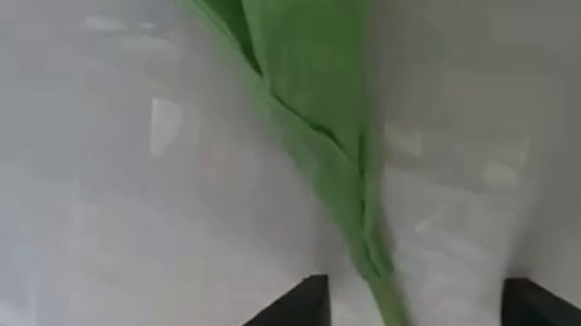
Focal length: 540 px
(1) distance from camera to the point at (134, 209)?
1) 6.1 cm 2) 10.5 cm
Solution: 2
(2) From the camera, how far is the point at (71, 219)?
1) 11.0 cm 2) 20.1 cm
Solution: 1
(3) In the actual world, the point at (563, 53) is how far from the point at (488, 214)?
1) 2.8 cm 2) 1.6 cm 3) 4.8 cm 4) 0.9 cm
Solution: 1
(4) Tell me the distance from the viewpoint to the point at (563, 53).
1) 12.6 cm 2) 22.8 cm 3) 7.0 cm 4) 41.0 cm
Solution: 3
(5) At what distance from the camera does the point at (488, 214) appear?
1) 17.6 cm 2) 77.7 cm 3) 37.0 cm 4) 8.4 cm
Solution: 4
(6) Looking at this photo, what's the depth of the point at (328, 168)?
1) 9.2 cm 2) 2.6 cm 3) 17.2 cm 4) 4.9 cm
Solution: 1
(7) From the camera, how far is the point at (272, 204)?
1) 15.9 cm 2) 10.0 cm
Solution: 2
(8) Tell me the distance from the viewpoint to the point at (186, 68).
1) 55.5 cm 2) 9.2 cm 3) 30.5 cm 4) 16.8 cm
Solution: 2
